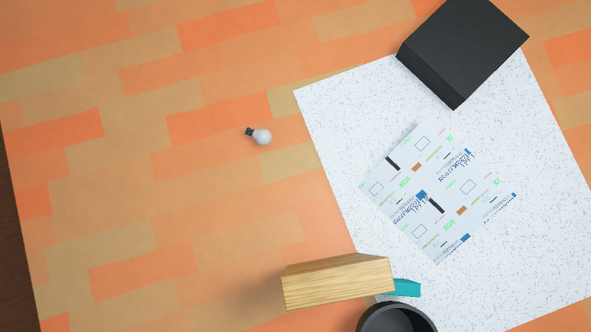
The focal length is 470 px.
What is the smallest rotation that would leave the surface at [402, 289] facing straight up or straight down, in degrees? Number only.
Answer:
0
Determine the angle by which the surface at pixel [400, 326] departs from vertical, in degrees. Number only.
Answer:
90
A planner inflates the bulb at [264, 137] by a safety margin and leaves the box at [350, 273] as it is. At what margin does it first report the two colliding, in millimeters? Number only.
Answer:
169
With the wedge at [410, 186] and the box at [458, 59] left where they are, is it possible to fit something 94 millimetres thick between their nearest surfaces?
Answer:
Nope
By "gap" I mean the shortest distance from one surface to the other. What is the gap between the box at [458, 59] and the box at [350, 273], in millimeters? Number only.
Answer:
248
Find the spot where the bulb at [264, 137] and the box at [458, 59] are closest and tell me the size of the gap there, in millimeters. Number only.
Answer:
217
